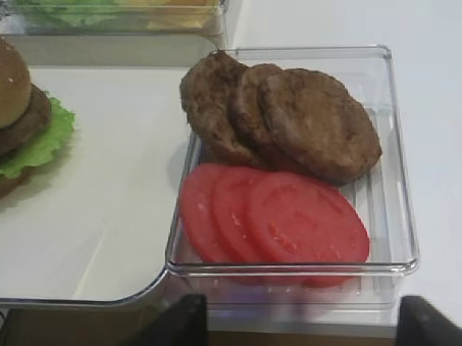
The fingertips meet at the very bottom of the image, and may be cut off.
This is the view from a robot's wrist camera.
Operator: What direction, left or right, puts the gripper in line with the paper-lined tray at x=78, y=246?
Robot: left
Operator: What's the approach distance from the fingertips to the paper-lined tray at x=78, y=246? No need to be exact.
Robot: 19 centimeters
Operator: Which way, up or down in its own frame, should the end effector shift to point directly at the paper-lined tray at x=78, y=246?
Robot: down
